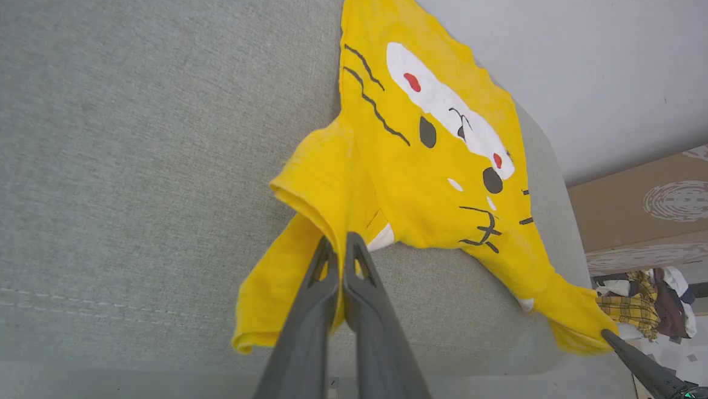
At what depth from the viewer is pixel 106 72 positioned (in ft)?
0.49

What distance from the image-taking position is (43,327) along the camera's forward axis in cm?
12.3

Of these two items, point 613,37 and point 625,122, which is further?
point 625,122

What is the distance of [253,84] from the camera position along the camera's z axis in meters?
0.19

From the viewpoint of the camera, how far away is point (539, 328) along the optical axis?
0.37 metres

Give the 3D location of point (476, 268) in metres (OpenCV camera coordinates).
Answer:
(0.123, 0.070, 0.303)

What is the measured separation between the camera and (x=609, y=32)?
0.61 meters

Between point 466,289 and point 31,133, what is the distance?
32.5cm

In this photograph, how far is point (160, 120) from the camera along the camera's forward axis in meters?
0.16

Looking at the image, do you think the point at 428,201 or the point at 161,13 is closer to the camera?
the point at 161,13

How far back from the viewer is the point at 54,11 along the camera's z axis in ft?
0.46

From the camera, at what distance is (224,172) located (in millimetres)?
176

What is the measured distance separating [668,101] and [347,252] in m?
1.11

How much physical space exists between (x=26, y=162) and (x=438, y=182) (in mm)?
263

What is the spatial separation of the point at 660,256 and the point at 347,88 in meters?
1.21

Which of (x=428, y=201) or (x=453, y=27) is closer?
(x=428, y=201)

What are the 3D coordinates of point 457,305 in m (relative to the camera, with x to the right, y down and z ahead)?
(0.097, 0.100, 0.283)

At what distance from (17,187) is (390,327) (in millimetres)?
171

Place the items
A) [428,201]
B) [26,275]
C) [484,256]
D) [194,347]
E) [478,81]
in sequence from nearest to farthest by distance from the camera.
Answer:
[26,275] < [194,347] < [428,201] < [484,256] < [478,81]

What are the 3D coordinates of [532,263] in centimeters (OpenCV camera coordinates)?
(18.6, 6.7, 31.0)

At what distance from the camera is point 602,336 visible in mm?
321

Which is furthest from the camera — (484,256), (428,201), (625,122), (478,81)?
(625,122)

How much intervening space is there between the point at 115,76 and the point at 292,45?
0.12 m
